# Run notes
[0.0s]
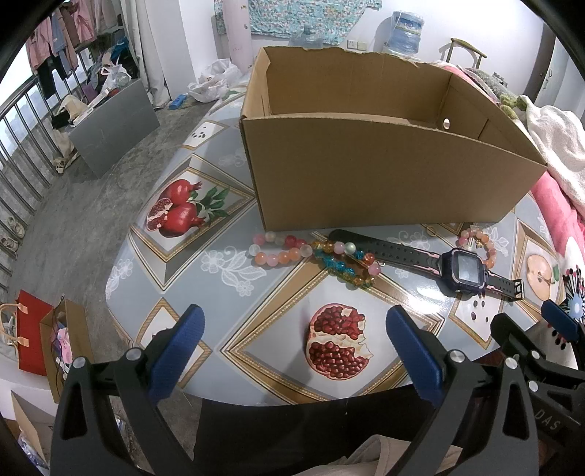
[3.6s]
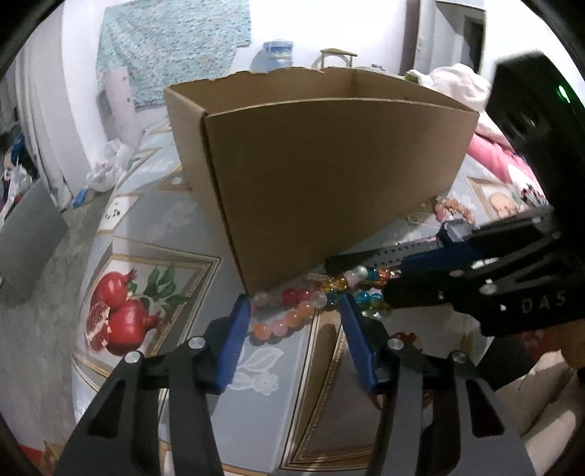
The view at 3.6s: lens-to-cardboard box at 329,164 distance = 9.2 cm
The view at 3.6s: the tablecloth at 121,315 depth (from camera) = 11.9 cm
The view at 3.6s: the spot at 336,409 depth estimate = 9.3 cm
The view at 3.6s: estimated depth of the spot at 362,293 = 13.5 cm
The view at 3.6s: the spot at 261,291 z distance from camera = 13.4 cm
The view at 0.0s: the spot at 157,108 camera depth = 124.3 cm
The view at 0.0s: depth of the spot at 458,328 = 14.3 cm
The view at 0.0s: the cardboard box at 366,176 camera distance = 13.9 cm
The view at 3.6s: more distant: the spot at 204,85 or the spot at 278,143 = the spot at 204,85
